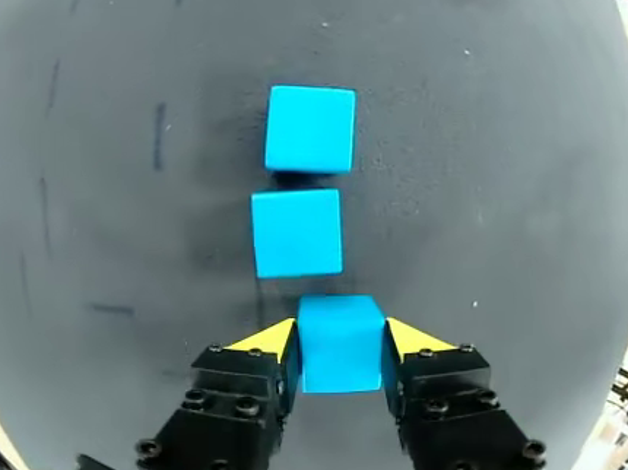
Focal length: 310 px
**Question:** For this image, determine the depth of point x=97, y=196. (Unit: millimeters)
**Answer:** 129 millimeters.

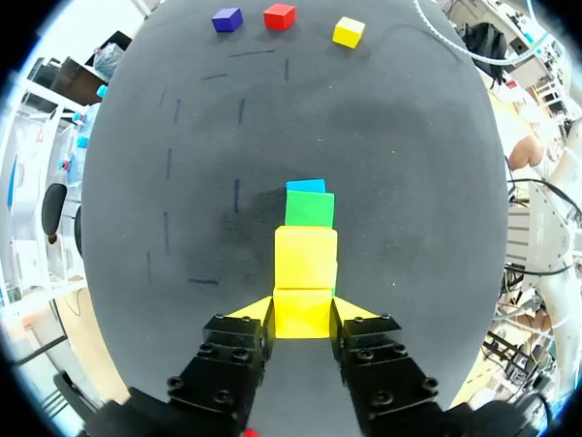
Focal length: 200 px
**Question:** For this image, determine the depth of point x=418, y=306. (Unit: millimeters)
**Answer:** 183 millimeters.

